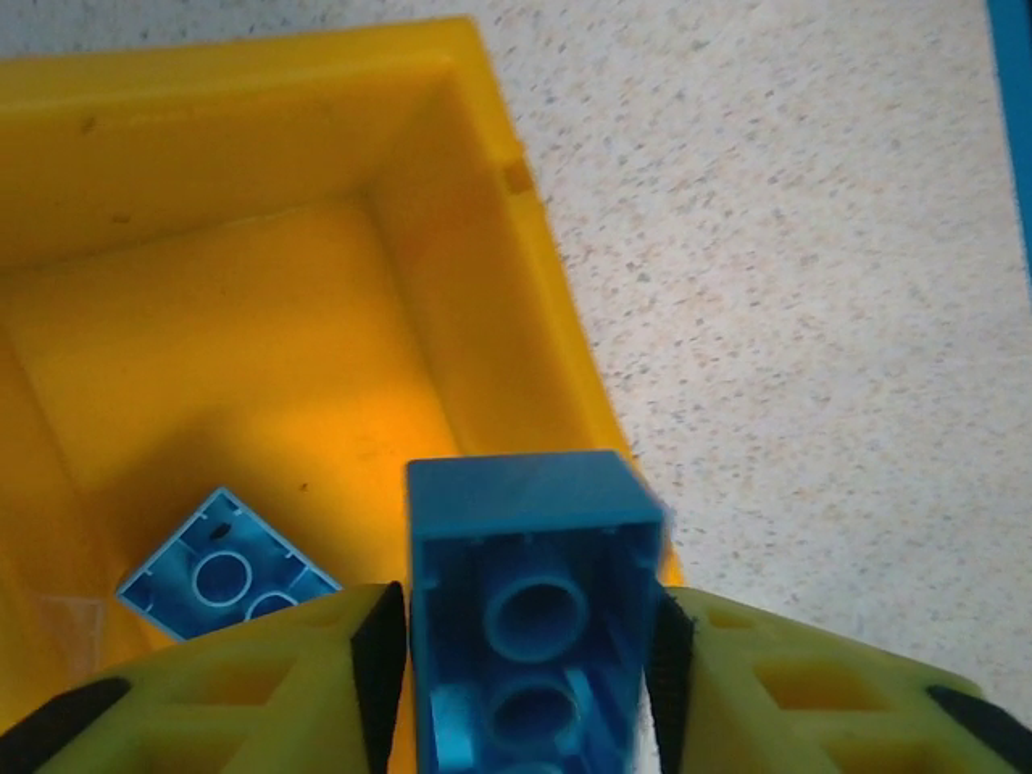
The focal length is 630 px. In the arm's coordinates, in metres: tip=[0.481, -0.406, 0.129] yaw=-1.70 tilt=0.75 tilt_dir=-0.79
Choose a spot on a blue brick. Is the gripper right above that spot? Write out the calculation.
Blue brick: at (536, 547)
Spot straight below the gripper: (524, 616)
Error right in the image ~ -0.005 m
Error up in the image ~ 0.013 m
Image right, in the arm's axes = (cos(yaw), sin(yaw)) = (cos(-1.70), sin(-1.70)) = (-0.129, -0.992)
Image up, in the arm's axes = (-sin(yaw), cos(yaw)) = (0.992, -0.129)
Move = error right * image right + error up * image up = -0.005 * (-0.129, -0.992) + 0.013 * (0.992, -0.129) = (0.014, 0.003) m
Target = tip + move = (0.481, -0.406) + (0.014, 0.003) = (0.495, -0.403) m
Length of the move = sqrt(0.014**2 + 0.003**2) = 0.014 m
Lined up (within 0.02 m)? 0.014 < 0.02, so yes
